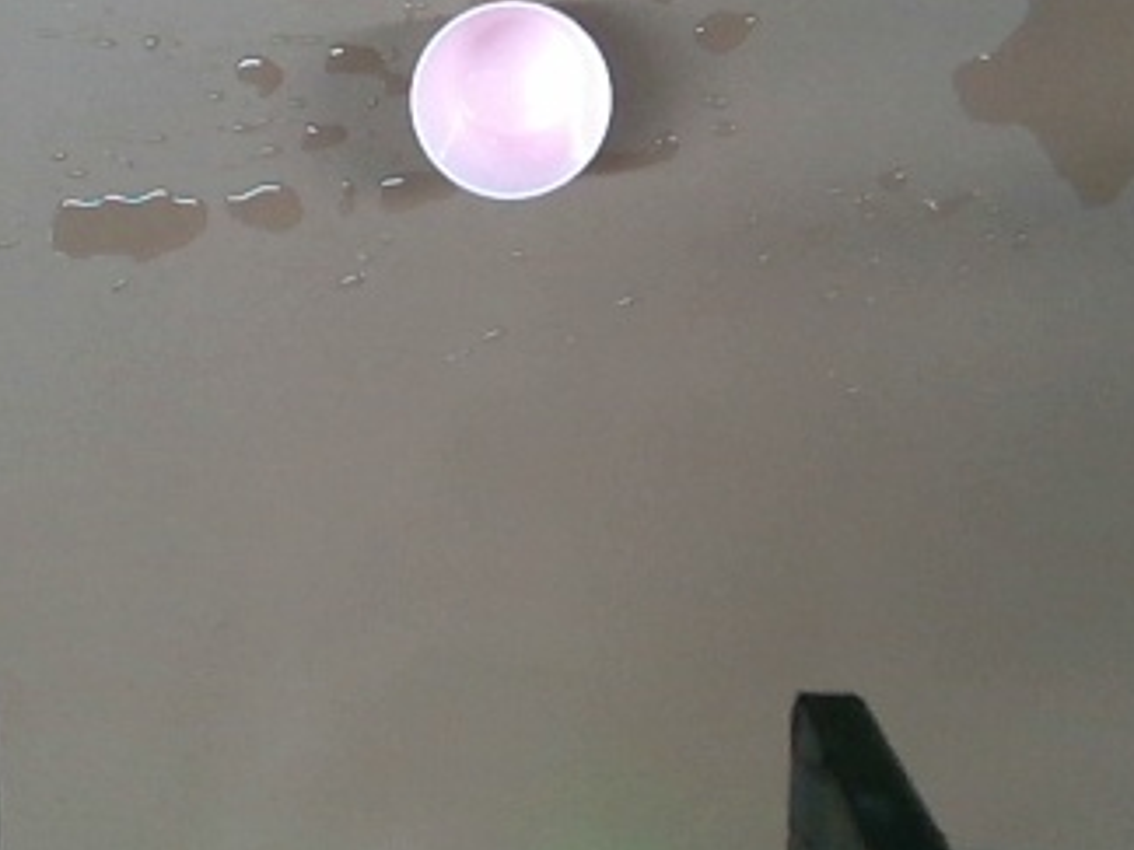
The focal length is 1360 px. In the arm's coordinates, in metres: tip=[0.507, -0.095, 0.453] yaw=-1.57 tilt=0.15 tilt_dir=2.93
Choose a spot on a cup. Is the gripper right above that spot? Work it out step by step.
Cup: at (512, 99)
Where the gripper would land: (484, 186)
Gap right in the picture ≈ 0.012 m
Gap up in the picture ≈ 0.032 m
Picture right, in the arm's axes = (cos(yaw), sin(yaw)) = (cos(-1.57), sin(-1.57)) = (0.001, -1.000)
Picture up, in the arm's axes = (-sin(yaw), cos(yaw)) = (1.000, 0.001)
Move = gap right * picture right + gap up * picture up = 0.012 * (0.001, -1.000) + 0.032 * (1.000, 0.001) = (0.032, -0.012) m
New position = tip + move = (0.507, -0.095) + (0.032, -0.012) = (0.539, -0.107) m
Length of the move = sqrt(0.032^2 + (-0.012)^2) = 0.034 m
Lined up (within 0.02 m)? 0.034 >= 0.02, so no
